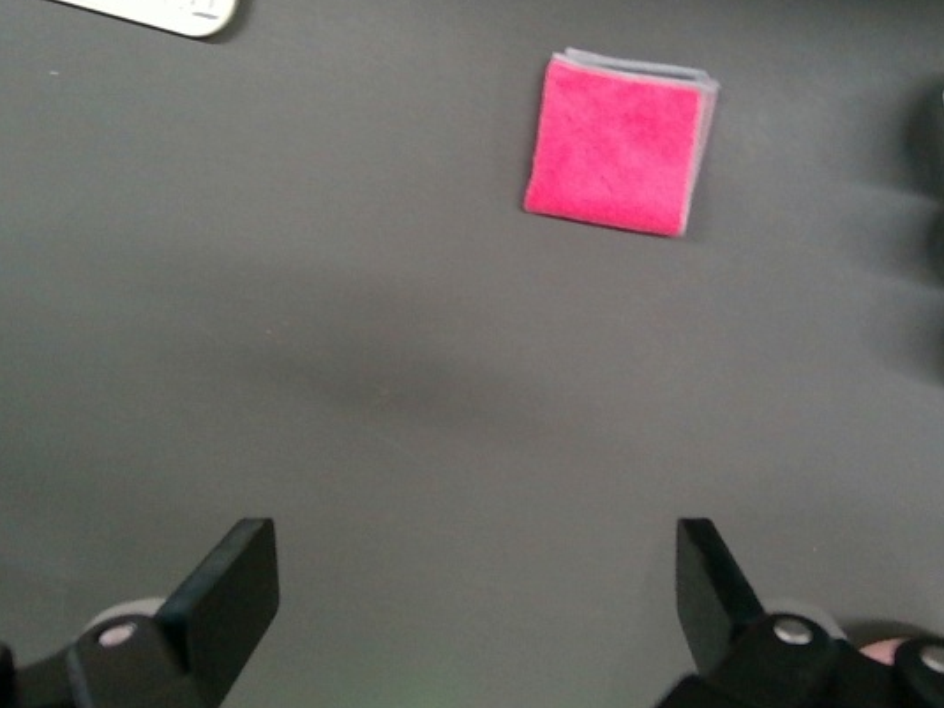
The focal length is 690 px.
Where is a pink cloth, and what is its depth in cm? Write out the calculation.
Position in the image: (621, 126)
Edges: (538, 129), (702, 157)
Size in the image = √((702 - 538)² + (157 - 129)²) = 166 px
Actual size ≈ 12.2 cm
Distance = focal length · actual size / size in the image = 690 · 12.2 / 166 = 50.7 cm
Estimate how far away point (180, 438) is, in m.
0.615
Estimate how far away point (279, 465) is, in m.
0.609
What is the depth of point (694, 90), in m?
0.490
